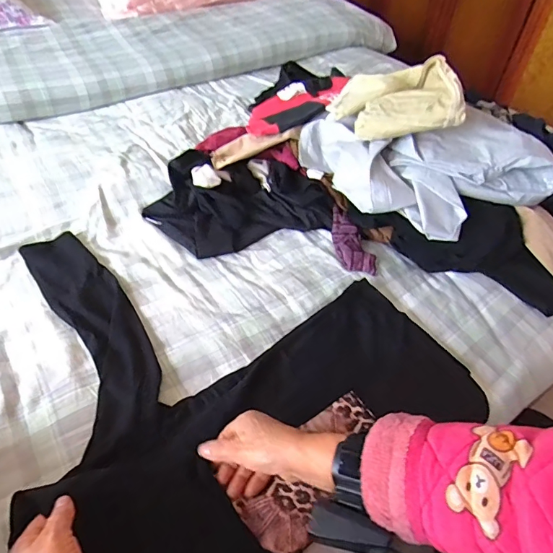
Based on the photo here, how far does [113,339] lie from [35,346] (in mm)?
108

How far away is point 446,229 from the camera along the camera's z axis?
2.318 feet

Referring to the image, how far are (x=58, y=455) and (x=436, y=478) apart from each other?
0.404 metres

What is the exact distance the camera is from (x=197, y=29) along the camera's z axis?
4.916 feet

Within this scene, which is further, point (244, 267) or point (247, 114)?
point (247, 114)

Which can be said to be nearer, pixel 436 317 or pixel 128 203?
pixel 436 317

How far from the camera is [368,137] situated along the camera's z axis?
784 mm

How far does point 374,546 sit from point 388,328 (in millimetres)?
336

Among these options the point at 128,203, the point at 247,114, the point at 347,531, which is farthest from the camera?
the point at 247,114

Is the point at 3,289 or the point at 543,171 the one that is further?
the point at 543,171

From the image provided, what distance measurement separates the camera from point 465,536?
0.323 meters

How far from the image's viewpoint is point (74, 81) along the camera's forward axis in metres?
1.127

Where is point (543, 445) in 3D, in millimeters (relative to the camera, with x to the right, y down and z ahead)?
(193, 122, 310)

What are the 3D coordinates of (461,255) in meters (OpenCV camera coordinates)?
(0.323, -0.036, 0.748)

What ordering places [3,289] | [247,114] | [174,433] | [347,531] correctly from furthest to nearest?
[247,114], [3,289], [174,433], [347,531]

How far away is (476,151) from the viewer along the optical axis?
0.758m

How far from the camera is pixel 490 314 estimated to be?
0.706 metres

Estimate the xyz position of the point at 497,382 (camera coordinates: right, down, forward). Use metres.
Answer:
(0.321, 0.154, 0.625)

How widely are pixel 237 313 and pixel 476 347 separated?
14.33 inches

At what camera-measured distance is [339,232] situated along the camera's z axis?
31.87 inches

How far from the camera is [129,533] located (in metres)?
0.428

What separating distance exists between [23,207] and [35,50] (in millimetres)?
719

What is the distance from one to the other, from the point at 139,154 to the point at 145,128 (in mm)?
149
